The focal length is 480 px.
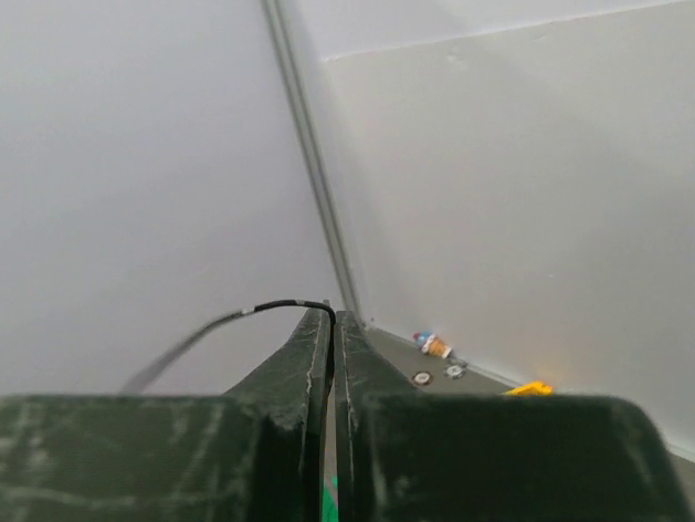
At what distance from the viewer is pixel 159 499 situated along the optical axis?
0.098 feet

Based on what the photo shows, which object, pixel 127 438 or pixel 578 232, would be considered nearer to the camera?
pixel 127 438

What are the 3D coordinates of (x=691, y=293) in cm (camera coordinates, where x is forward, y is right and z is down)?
(58.5, 42.1, 4.0)

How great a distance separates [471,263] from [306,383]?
2.543 ft

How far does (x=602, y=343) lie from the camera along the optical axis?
2.320 ft

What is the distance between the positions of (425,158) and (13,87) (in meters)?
0.612

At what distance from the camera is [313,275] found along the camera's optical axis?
106.7cm

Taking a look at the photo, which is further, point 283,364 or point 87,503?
point 283,364

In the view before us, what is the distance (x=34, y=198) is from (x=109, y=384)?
33.3 cm

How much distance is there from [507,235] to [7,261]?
0.747 m

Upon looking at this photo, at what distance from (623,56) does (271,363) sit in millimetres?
586

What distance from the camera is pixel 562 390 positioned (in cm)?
80.3

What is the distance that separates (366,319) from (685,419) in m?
0.654

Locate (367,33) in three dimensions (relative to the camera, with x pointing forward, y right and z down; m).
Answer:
(0.764, 0.032, -0.363)

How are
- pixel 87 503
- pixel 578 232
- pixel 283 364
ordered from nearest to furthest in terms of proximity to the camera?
pixel 87 503, pixel 283 364, pixel 578 232

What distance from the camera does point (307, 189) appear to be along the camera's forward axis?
3.316ft

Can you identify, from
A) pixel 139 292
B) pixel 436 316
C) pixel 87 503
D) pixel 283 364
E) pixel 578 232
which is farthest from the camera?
pixel 436 316

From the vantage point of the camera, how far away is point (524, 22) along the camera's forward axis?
582 mm

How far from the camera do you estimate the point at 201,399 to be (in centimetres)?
3.4

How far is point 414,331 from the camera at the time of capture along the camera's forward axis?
103.3 centimetres

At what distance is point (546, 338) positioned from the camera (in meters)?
0.781

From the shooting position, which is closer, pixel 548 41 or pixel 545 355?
pixel 548 41

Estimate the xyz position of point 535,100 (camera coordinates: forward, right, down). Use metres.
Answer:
(0.617, 0.242, -0.207)
